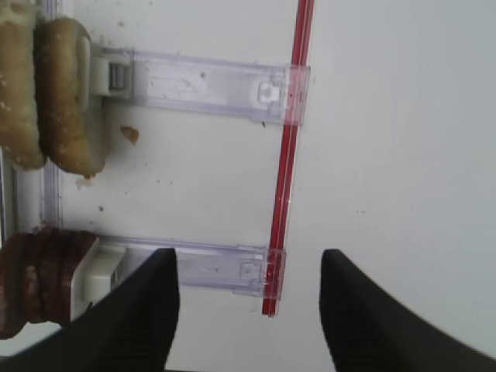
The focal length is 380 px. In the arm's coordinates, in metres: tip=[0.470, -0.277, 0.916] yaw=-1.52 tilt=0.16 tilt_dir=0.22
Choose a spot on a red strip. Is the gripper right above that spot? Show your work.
Red strip: pixel (287, 163)
Spot straight below the gripper: (253, 173)
Error right in the picture ~ 0.023 m
Error up in the picture ~ 0.008 m
Picture right, in the arm's axes = (cos(yaw), sin(yaw)) = (cos(-1.52), sin(-1.52)) = (0.051, -0.999)
Picture up, in the arm's axes = (-sin(yaw), cos(yaw)) = (0.999, 0.051)
Move = error right * picture right + error up * picture up = 0.023 * (0.051, -0.999) + 0.008 * (0.999, 0.051) = (0.009, -0.023) m
Goal = tip + move = (0.470, -0.277) + (0.009, -0.023) = (0.479, -0.300) m
Length of the move = sqrt(0.009**2 + (-0.023)**2) = 0.025 m
Lined up (within 0.02 m)? 0.025 >= 0.02, so no
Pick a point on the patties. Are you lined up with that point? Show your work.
Patties: pixel (35, 280)
Spot straight below the gripper: (253, 173)
Error right in the picture ~ -0.126 m
Error up in the picture ~ -0.052 m
Picture right, in the arm's axes = (cos(yaw), sin(yaw)) = (cos(-1.52), sin(-1.52)) = (0.051, -0.999)
Picture up, in the arm's axes = (-sin(yaw), cos(yaw)) = (0.999, 0.051)
Move = error right * picture right + error up * picture up = -0.126 * (0.051, -0.999) + (-0.052) * (0.999, 0.051) = (-0.058, 0.123) m
Goal = tip + move = (0.470, -0.277) + (-0.058, 0.123) = (0.412, -0.154) m
Length of the move = sqrt((-0.058)**2 + 0.123**2) = 0.136 m
Lined up (within 0.02 m)? 0.136 >= 0.02, so no
